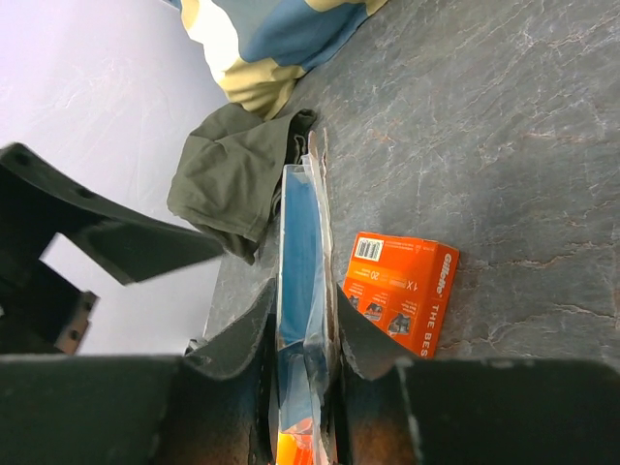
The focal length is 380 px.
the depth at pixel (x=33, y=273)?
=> The z-distance from the camera to pixel (x=33, y=273) is 18.7 cm.
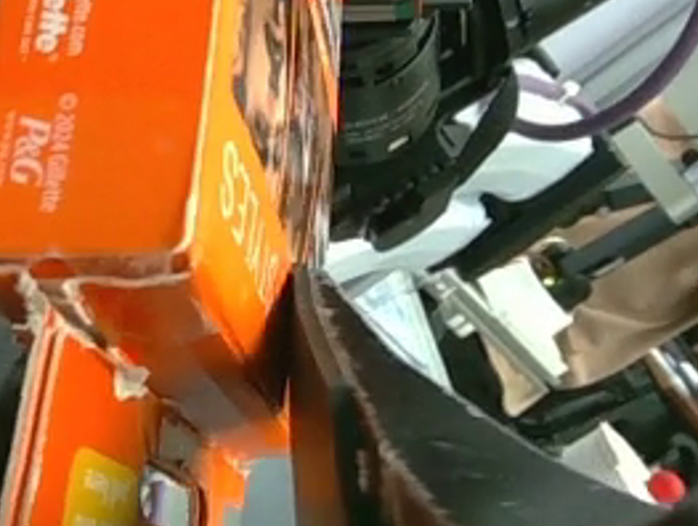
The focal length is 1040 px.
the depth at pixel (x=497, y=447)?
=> The z-distance from the camera to pixel (x=497, y=447) is 8.9 cm.
